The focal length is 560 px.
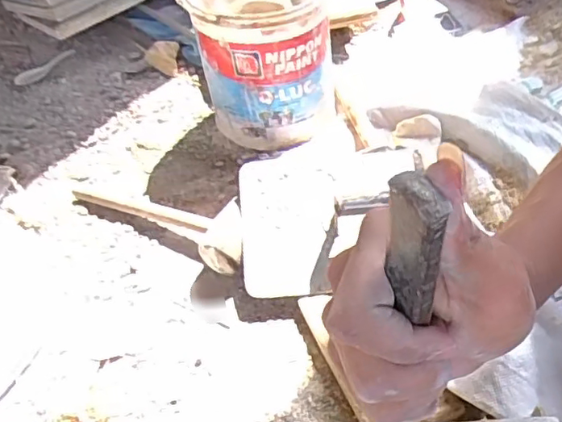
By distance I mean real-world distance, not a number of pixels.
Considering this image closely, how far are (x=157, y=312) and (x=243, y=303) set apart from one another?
0.098 m

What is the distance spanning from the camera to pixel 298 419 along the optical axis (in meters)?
0.551

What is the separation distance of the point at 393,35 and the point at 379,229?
2.792 ft

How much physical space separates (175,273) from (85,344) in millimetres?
127

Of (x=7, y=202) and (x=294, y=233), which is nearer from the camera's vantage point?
(x=294, y=233)

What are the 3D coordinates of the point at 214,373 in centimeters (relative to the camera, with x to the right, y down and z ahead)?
(-7.0, 17.7, 60.5)

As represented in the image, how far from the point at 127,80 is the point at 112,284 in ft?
1.294

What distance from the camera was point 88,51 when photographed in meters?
1.051

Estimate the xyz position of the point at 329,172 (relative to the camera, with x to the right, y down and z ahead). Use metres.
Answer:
(0.061, -0.044, 0.683)

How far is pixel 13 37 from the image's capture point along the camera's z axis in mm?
1105

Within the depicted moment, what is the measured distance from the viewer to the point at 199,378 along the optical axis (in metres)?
0.604

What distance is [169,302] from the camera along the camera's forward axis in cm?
67.7

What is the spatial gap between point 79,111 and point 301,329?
527 mm

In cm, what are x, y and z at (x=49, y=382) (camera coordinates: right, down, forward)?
(-23.4, 18.1, 61.1)

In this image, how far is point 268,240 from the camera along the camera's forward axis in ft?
2.160

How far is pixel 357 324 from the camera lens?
189 mm

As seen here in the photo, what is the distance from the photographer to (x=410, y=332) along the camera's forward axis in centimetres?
19.1

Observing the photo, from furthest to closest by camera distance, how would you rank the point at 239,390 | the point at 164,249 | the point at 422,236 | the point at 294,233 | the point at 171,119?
the point at 171,119 > the point at 164,249 > the point at 294,233 > the point at 239,390 > the point at 422,236

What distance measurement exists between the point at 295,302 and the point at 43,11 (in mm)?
652

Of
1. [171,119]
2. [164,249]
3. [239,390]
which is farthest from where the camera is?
[171,119]

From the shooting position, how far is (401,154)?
2.365 feet

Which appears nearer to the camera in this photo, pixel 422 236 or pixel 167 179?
pixel 422 236

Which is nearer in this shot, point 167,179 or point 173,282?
point 173,282
